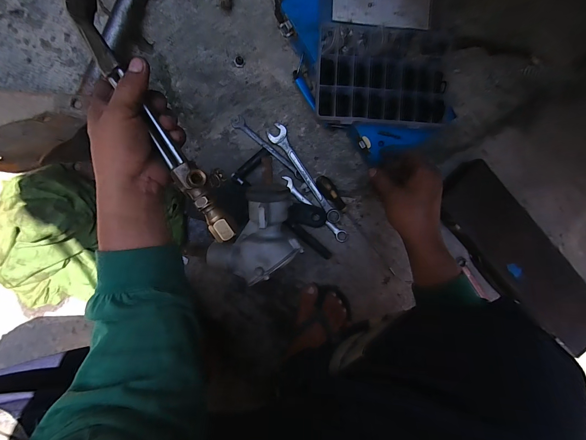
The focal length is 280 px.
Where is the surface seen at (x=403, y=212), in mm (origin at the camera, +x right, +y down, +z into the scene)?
(145, -9, 369)

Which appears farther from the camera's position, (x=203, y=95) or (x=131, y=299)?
(x=203, y=95)

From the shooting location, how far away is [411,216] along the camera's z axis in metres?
0.363

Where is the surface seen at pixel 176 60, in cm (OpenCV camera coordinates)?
(-19.9, -27.1, 48.0)

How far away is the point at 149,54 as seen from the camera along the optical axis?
1.637ft

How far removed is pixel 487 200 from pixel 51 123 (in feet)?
2.350

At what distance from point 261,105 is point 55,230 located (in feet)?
1.250

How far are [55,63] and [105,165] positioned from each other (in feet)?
1.317

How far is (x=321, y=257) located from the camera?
0.547 meters

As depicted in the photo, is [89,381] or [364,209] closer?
[89,381]

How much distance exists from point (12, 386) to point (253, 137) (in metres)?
0.443

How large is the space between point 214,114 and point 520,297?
2.182ft

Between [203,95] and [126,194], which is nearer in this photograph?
[126,194]

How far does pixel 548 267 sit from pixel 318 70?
55.7cm

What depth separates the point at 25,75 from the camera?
49.0cm

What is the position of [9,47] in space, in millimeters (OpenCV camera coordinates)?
(-485, -294, 482)

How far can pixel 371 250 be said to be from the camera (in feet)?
1.813

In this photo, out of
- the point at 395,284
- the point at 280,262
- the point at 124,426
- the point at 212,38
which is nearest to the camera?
the point at 124,426

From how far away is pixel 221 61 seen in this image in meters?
0.472

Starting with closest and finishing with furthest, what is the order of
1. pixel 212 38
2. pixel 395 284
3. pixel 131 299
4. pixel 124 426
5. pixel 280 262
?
pixel 124 426
pixel 131 299
pixel 280 262
pixel 212 38
pixel 395 284

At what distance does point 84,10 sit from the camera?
0.256 m

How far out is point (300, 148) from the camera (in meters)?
0.512

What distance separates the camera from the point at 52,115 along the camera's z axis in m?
0.443
